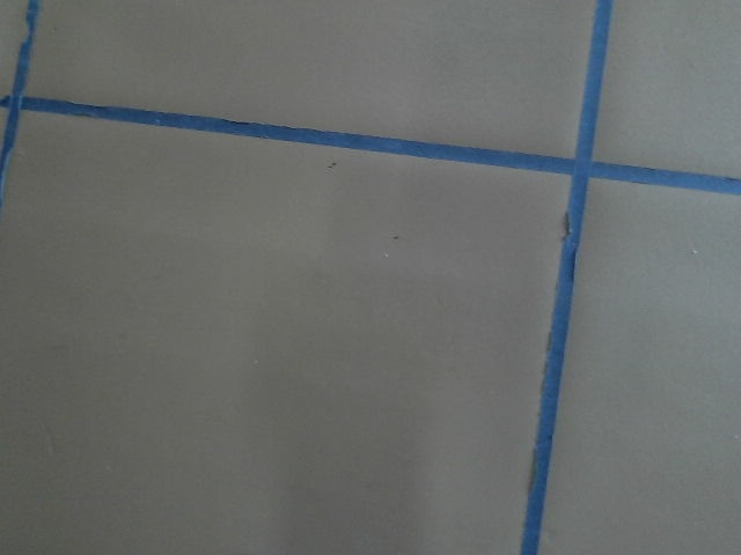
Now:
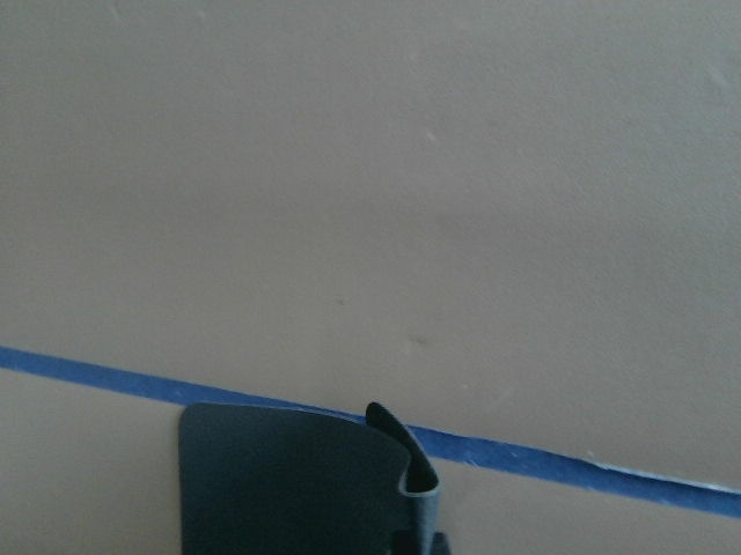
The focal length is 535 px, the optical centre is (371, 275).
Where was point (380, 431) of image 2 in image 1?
out of view
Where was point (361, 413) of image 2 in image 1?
out of view
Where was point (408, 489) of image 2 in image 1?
out of view
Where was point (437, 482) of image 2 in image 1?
out of view
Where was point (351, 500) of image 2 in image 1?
out of view
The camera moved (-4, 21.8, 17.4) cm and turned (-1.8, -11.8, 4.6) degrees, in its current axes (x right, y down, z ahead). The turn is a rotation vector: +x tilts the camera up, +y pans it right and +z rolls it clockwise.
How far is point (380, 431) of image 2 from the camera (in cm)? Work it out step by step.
Match in image 1: out of view, so can't triangulate
Depth by eye: about 18.9 cm
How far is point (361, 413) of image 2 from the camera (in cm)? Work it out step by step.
Match in image 1: out of view, so can't triangulate
Depth by eye: about 20.5 cm
